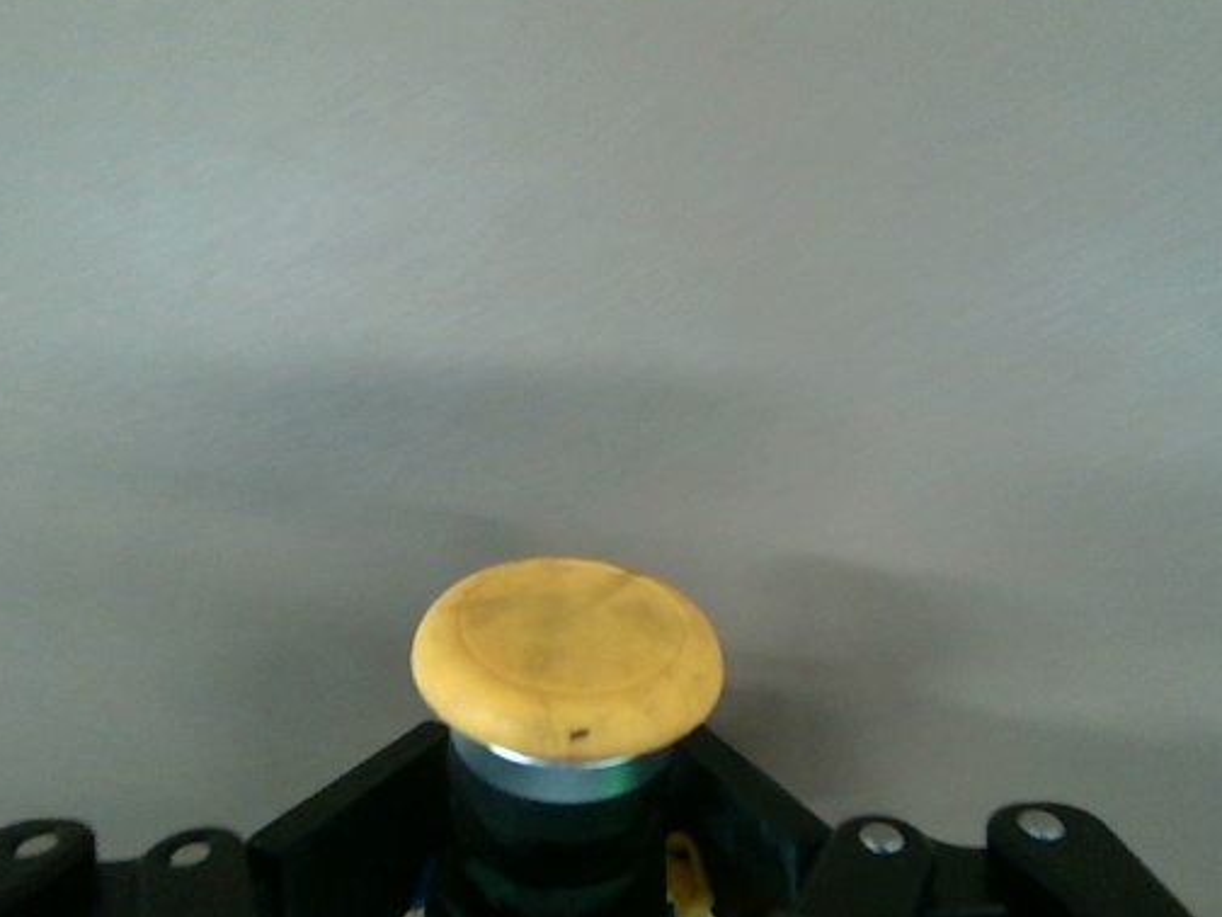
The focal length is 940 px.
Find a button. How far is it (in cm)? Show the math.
Position in the image: (570, 661)
Endpoints: (410, 661), (723, 661)
Apparent size = 723 - 410 = 313 px
Real size: about 4.1 cm
Depth = focal length * real size / apparent size = 940 * 4.1 / 313 = 12.3 cm
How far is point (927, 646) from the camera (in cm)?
19.3
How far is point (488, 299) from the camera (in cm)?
19.4
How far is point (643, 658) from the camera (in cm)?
12.2
